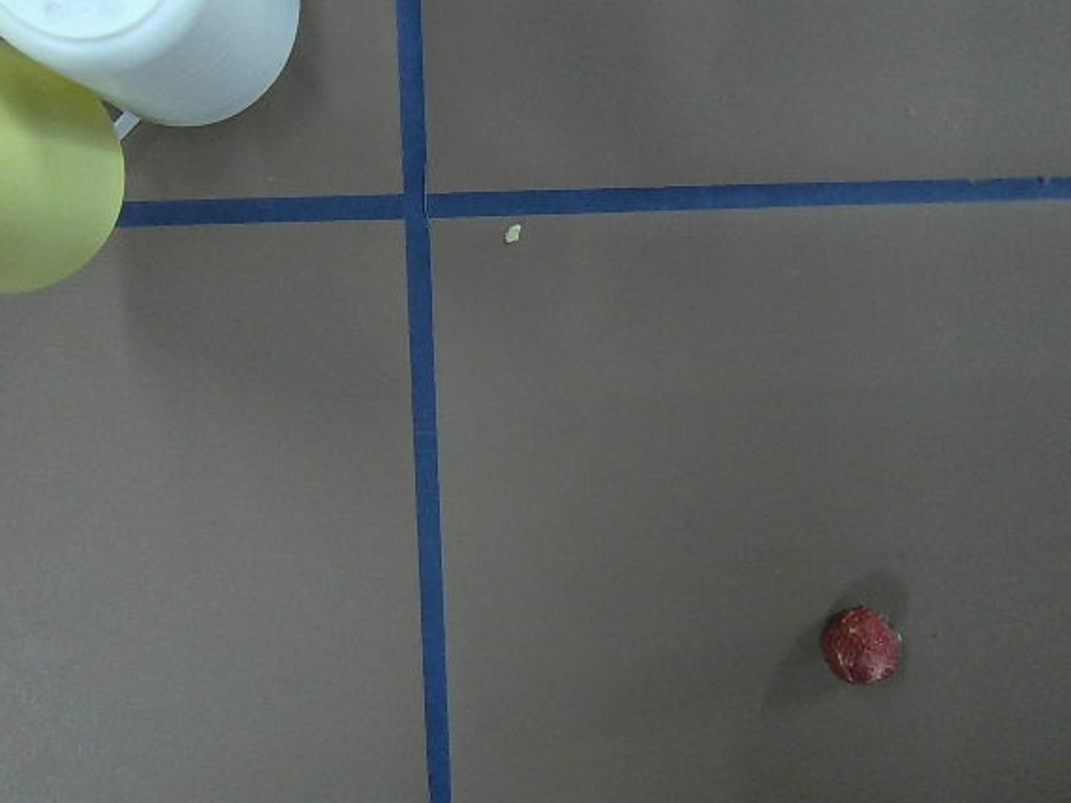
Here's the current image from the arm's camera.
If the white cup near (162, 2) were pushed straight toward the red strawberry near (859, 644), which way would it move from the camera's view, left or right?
Right.

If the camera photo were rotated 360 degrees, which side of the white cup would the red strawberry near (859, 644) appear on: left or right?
Right.

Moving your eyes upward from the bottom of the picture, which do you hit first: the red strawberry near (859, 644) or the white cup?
The red strawberry.

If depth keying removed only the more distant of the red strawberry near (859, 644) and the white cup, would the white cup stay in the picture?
Yes.

